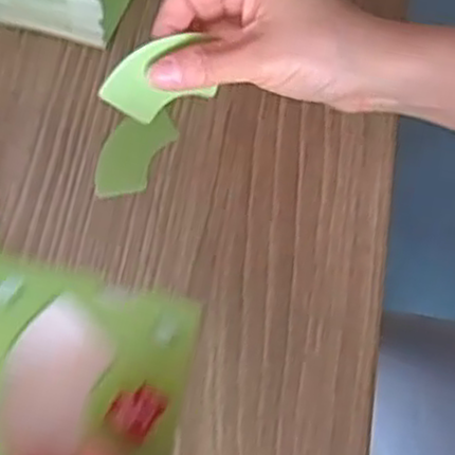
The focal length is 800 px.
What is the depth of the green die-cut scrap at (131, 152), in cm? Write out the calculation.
Endpoints: (165, 108), (107, 197)
Actual size ≈ 5.9 cm
Size in the image = √((165 − 107)² + (197 − 108)²) = 106 px
Distance from the camera = focal length × actual size ÷ size in the image = 800 × 5.9 ÷ 106 = 44.5 cm
